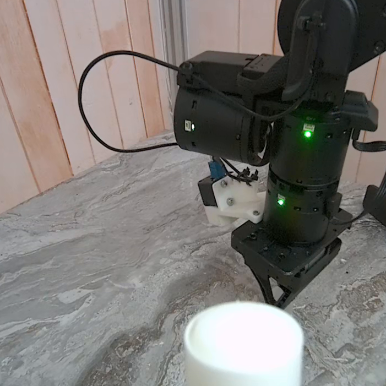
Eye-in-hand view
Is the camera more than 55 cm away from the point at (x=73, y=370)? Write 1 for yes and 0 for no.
0

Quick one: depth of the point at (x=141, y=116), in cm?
That's 79.1 cm.

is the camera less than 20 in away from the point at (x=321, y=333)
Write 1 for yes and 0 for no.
1

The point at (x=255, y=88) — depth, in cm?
That's 25.5 cm.

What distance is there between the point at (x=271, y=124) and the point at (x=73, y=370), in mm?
Straight line: 273 mm.

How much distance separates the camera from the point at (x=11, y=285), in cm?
It's 45.1 cm away.

